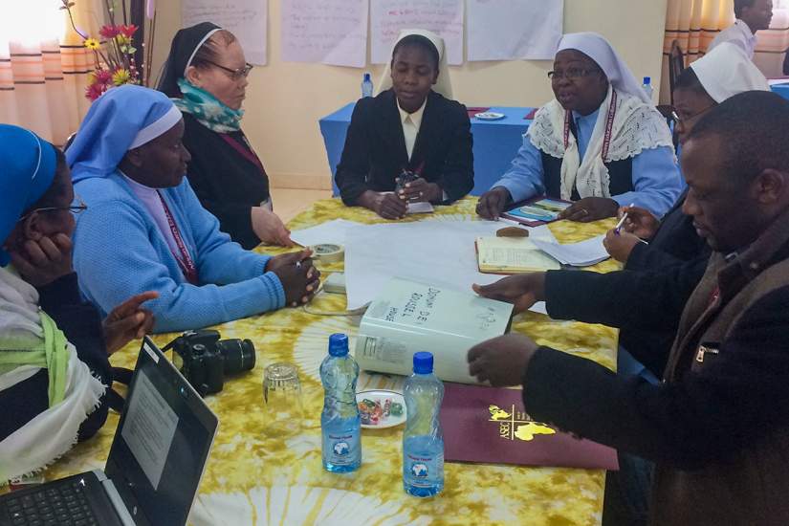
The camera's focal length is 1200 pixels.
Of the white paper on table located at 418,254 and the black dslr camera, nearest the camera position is the black dslr camera.
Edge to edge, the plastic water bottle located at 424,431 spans 0.06 m.
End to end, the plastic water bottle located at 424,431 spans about 0.23 m.
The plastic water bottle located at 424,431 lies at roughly 1.94 m from the camera.
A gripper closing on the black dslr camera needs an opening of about 0.11 m.
